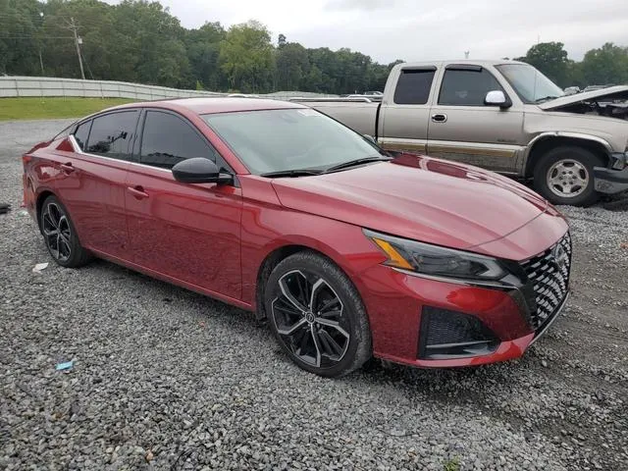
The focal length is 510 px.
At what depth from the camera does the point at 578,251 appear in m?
5.23

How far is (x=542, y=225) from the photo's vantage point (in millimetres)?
3051

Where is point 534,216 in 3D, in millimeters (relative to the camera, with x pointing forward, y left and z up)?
(3117, -1349, 117)

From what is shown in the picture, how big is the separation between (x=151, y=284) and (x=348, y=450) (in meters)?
2.76

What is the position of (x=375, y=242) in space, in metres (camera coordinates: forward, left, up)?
(2.70, -0.32, -0.04)

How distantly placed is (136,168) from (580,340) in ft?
11.4

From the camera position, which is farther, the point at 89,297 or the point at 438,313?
the point at 89,297

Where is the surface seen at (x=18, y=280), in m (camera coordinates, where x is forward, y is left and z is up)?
(4.65, 2.70, -0.41)

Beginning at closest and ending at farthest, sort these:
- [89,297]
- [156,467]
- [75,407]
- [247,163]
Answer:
[156,467] < [75,407] < [247,163] < [89,297]

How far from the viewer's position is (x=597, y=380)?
298 centimetres

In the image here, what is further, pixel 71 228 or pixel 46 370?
pixel 71 228

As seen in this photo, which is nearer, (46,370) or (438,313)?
(438,313)

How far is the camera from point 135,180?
3.94m

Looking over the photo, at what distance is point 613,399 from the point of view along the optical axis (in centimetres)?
279

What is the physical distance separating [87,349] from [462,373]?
2417mm

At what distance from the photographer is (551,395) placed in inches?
111

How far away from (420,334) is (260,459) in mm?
999

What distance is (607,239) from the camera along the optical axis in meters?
5.54

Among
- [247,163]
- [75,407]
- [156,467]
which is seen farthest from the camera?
[247,163]

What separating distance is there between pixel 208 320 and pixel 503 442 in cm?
221

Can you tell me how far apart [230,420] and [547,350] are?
6.79 ft

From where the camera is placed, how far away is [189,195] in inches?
139

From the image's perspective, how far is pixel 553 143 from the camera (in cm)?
688
